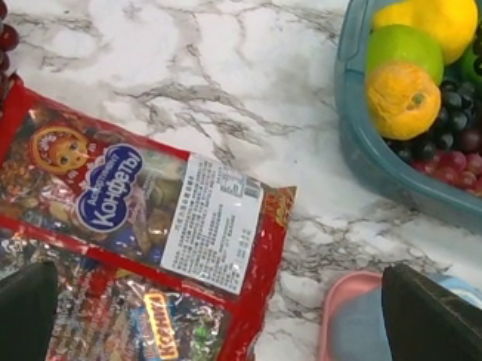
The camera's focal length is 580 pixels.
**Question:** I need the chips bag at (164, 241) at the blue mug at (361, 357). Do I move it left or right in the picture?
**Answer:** right

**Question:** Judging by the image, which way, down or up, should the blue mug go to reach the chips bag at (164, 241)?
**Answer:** up

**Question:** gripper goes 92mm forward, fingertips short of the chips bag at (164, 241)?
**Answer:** Yes

